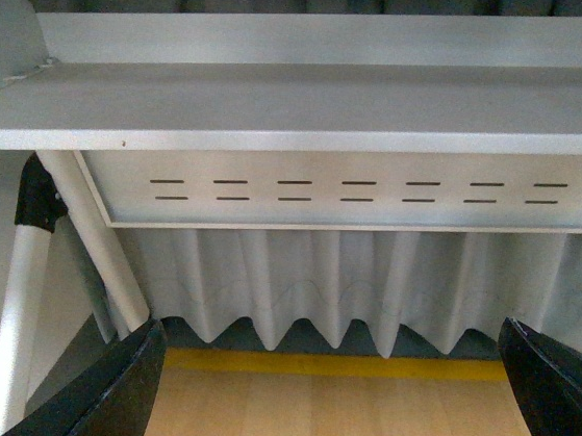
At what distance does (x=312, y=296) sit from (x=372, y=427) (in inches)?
9.52

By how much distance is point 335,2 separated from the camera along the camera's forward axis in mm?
509

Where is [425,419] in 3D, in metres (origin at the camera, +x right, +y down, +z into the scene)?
(0.231, 0.348, 0.698)

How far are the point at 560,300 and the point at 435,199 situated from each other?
31.8 centimetres

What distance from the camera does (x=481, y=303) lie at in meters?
0.74

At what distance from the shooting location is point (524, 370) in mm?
88

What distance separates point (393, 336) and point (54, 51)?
2.184ft

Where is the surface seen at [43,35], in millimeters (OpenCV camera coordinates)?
(-282, -208, 476)

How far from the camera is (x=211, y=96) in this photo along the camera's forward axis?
0.44 meters

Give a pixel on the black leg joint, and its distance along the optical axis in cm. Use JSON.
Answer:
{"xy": [38, 191], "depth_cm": 50.6}

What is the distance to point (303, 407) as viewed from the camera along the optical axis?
2.360ft

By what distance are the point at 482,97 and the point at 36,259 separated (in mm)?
545

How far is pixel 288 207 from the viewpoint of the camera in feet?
2.02

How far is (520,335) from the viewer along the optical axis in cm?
9.0

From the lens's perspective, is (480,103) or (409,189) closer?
(480,103)

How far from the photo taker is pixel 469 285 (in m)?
0.72

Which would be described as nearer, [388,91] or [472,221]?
[388,91]
